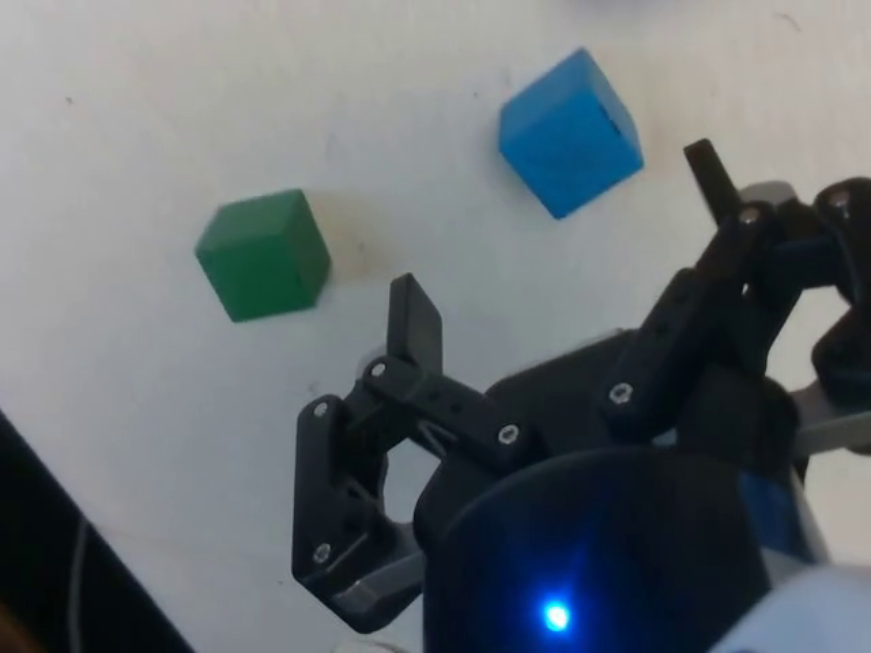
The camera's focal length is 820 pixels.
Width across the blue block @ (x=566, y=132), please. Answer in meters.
Probably around 0.059 meters.
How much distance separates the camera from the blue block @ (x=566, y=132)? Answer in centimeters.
Roughly 36.8 centimeters.
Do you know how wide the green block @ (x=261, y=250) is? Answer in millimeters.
Around 70 millimeters, I'd say.
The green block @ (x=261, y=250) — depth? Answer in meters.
Roughly 0.422 meters from the viewpoint.
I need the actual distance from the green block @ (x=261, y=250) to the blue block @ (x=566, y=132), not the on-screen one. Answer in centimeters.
I get 16.3 centimeters.
